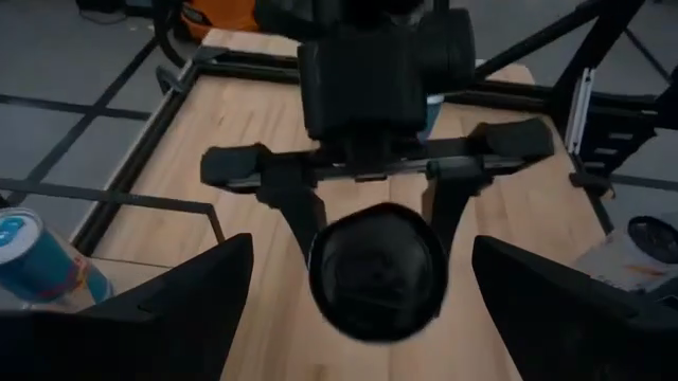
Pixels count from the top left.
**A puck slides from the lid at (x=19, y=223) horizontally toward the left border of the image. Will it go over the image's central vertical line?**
No

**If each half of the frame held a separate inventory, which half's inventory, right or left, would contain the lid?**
Left

